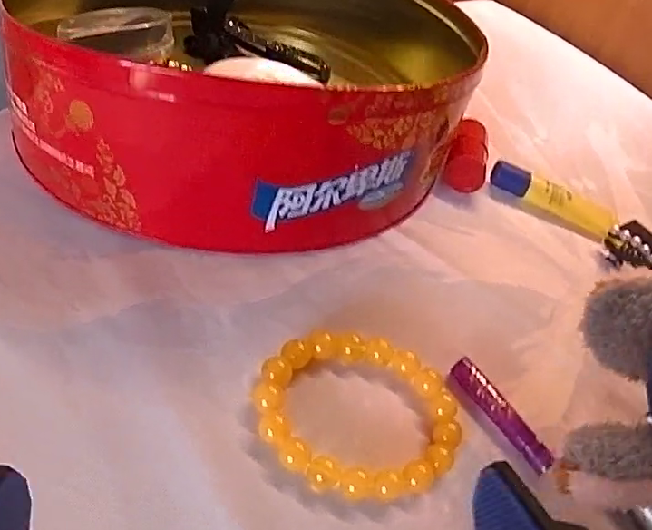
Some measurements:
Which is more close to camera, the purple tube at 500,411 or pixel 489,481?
Closer: pixel 489,481
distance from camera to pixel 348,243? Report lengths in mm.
It's about 268 mm away.
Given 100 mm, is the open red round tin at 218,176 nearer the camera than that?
no
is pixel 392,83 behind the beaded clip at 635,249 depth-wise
yes
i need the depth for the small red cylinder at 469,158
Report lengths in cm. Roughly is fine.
The small red cylinder at 469,158 sits about 31 cm away.
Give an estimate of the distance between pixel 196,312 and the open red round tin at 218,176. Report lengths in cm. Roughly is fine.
6 cm or so.
